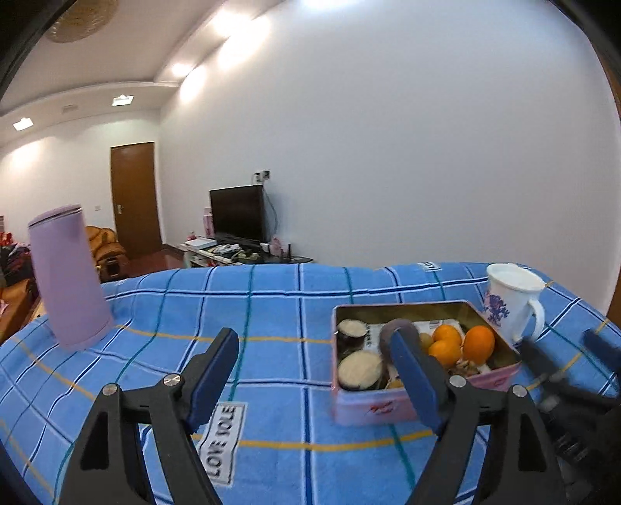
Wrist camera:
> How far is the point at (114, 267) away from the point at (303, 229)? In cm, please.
265.9 cm.
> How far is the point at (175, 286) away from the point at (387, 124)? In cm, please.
130.4 cm.
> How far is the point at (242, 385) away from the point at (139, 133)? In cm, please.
484.0 cm.
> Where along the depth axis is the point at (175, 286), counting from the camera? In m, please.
0.365 m.
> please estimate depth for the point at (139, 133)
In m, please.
2.954 m.
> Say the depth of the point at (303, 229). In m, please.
1.707 m.
